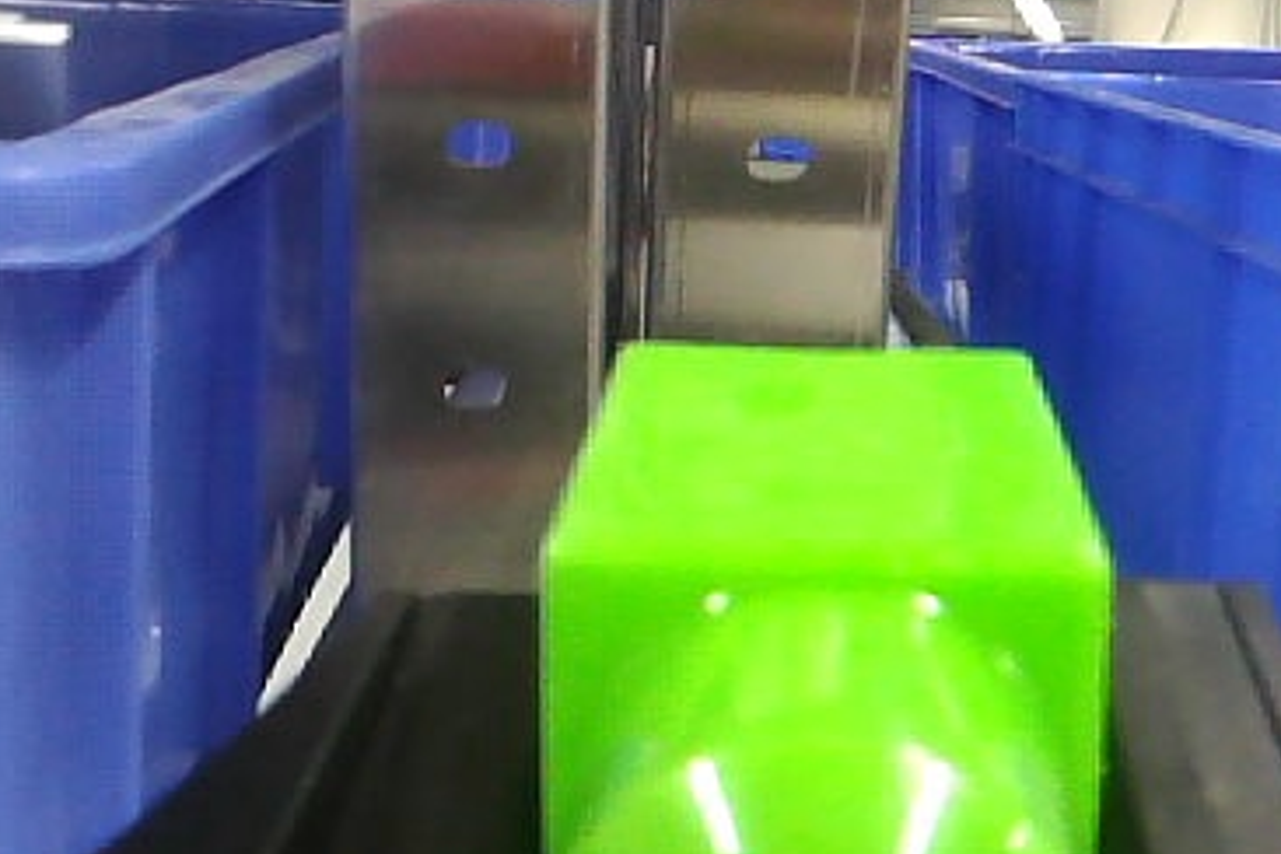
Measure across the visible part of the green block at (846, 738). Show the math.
Physical span ≈ 2.9 cm
Endpoints: (544, 733), (1104, 743)
Span in pixels = sqrt((1104 - 544)^2 + (743 - 733)^2) = 560 px
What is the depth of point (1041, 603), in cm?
9.0
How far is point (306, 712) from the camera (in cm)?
9.6
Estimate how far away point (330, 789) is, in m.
0.090
